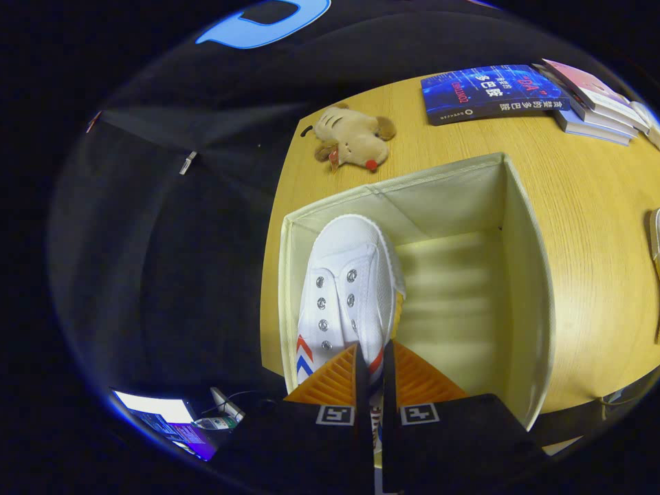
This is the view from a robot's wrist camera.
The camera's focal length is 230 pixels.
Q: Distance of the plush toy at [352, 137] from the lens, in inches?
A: 14.5
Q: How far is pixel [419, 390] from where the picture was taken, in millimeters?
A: 72
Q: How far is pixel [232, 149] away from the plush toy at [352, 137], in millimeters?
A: 696
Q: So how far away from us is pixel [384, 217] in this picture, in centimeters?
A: 21.5
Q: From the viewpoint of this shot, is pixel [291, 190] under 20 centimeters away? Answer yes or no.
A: No.
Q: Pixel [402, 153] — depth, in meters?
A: 0.363
